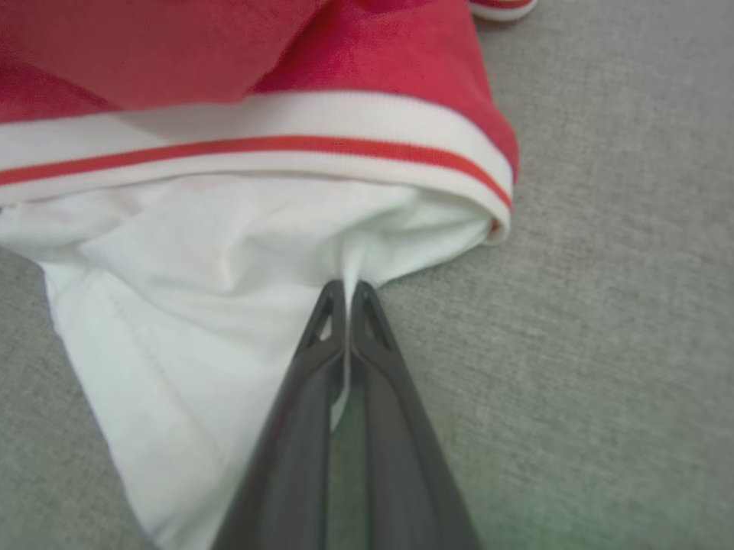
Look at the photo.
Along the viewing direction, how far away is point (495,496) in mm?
It's about 83 millimeters away.
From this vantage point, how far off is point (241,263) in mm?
90 millimeters.
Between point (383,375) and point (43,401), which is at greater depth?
I think point (43,401).
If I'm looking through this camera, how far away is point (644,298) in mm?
Somewhere near 96 millimeters.
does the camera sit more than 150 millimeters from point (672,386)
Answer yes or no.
No
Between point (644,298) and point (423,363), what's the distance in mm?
Around 59 millimeters.
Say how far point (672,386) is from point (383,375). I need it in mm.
roughly 71 millimeters
